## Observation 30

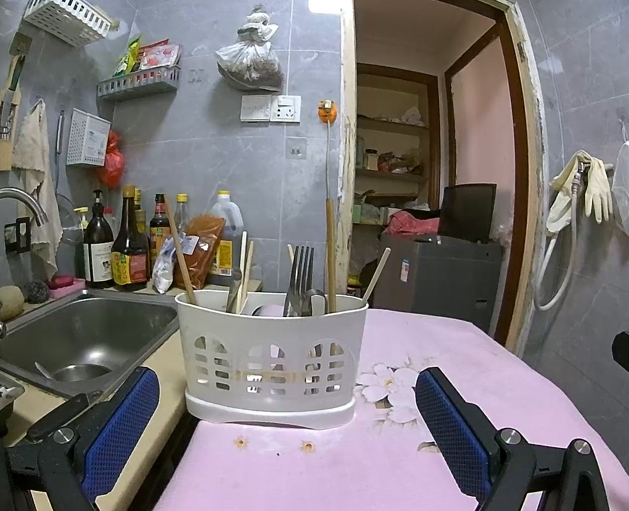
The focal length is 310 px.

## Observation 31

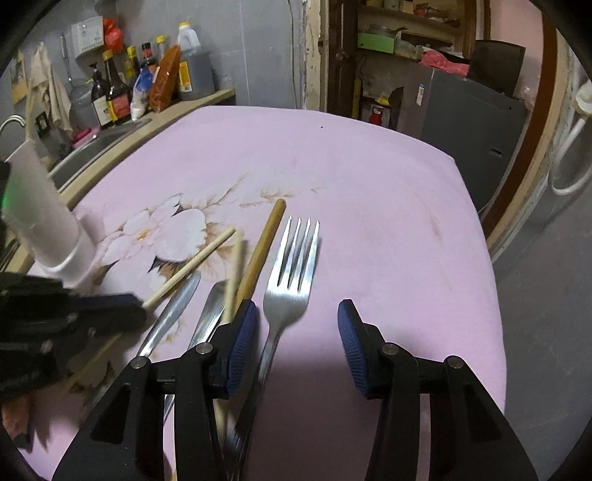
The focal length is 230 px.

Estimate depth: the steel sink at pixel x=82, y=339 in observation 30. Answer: 55.1 centimeters
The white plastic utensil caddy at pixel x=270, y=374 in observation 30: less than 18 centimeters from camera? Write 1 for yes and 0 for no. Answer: 0
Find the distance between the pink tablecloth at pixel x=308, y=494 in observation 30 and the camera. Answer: 18.8 centimeters
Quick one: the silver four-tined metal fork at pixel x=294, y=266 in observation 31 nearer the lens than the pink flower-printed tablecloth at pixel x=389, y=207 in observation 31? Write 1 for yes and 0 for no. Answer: 1
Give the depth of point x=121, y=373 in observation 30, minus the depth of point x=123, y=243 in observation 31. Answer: 15.4 centimeters
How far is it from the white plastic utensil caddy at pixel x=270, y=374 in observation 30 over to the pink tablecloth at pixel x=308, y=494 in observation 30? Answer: 11.7 centimeters
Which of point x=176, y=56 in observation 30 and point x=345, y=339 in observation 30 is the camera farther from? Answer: point x=176, y=56 in observation 30
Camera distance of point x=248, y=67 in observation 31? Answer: 46.8 centimeters
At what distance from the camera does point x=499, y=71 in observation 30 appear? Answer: 118.8 centimeters
